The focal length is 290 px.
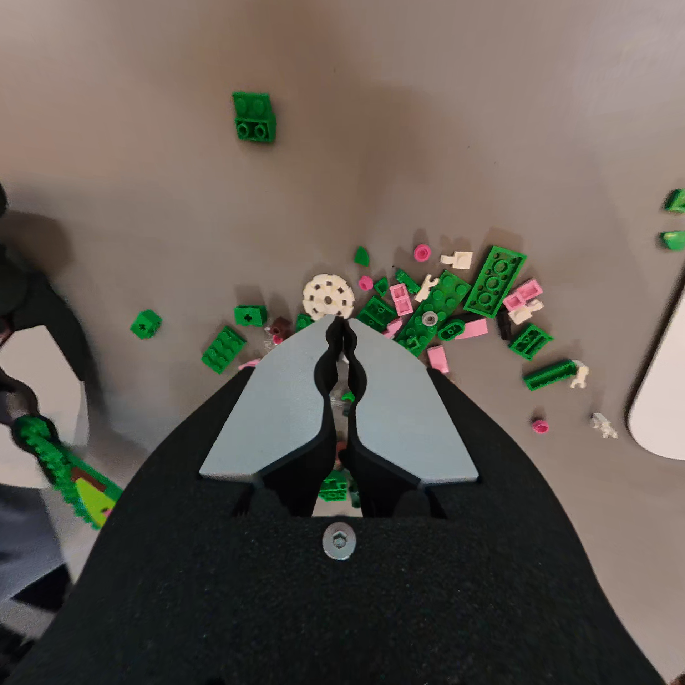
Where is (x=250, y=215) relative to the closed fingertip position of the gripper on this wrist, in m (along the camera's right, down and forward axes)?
(-0.049, -0.057, 0.008)

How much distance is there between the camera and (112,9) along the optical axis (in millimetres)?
127

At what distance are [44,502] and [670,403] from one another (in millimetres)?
510

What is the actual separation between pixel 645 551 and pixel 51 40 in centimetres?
43.9

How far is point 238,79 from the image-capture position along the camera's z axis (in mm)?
129

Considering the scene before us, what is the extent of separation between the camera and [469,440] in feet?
0.235

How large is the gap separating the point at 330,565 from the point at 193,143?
181 millimetres

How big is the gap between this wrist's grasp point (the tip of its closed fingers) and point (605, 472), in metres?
0.181

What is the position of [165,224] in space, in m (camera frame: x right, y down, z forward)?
(-0.099, -0.066, 0.161)

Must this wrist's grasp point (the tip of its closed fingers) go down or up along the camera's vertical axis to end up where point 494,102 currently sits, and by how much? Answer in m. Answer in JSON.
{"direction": "up", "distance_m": 0.088}

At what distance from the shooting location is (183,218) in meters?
0.158

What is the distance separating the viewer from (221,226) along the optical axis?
15.6cm

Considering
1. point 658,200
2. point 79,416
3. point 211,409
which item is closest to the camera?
point 211,409

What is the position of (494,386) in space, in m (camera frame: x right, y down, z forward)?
(0.086, 0.025, 0.164)

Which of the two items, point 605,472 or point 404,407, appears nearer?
point 404,407

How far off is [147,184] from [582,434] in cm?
27.9

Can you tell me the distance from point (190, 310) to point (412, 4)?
0.584ft

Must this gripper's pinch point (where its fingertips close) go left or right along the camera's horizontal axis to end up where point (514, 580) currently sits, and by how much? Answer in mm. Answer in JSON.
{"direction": "right", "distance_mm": 27}

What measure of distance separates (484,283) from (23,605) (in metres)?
0.759

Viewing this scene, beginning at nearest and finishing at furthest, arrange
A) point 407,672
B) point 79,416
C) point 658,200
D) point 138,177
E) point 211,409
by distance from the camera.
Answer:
1. point 407,672
2. point 211,409
3. point 658,200
4. point 138,177
5. point 79,416

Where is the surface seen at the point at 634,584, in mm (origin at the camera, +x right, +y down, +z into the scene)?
(202, 168, 199)

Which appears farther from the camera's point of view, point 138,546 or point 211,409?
point 211,409

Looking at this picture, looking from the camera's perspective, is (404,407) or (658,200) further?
(658,200)

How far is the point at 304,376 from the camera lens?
91 millimetres

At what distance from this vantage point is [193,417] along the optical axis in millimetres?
76

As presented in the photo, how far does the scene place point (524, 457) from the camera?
0.222 feet

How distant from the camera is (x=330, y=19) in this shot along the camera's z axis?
11.6cm
